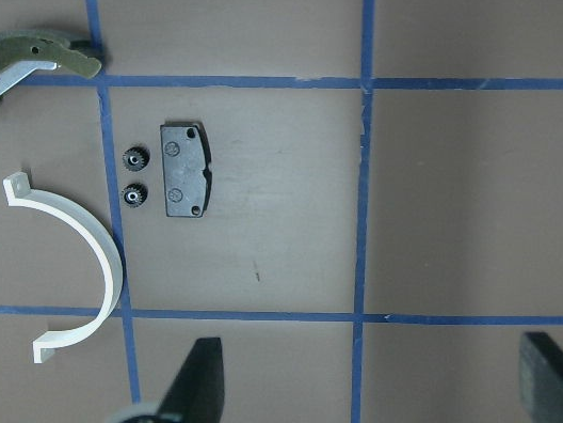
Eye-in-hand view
Prompt: How far is it from the fingertips to the dark toothed gear at x=135, y=193?
Response: 36.8 cm

